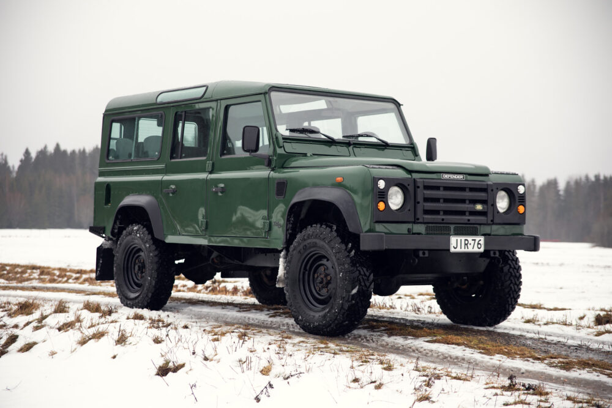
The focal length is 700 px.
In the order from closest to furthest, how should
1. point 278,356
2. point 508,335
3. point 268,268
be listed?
point 278,356
point 508,335
point 268,268

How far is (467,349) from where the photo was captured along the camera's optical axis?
6449 mm

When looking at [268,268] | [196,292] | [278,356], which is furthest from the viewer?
[196,292]

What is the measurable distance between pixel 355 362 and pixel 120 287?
5002mm

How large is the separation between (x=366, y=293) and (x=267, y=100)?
102 inches

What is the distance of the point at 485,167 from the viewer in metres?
7.28

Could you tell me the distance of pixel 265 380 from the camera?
5.45m

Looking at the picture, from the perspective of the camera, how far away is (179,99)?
919 centimetres

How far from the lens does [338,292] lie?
657 cm

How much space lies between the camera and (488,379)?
17.1 feet

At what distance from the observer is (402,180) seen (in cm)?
655

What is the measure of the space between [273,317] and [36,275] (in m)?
9.01

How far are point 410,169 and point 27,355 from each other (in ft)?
14.2

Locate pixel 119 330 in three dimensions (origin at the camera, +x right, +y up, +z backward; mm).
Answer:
(-1970, -1328, -7410)

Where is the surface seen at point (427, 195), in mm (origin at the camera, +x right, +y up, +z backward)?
(1156, 82, -6695)

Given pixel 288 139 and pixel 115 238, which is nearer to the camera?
pixel 288 139

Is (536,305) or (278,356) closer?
(278,356)

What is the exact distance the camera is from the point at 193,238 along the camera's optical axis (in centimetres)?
868

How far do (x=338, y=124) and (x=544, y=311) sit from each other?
405 cm

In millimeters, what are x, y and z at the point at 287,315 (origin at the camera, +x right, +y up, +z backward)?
(-229, -1421, -8922)

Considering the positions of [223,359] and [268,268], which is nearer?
[223,359]

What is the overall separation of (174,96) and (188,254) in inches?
83.5

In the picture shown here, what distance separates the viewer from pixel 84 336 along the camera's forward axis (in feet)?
23.9
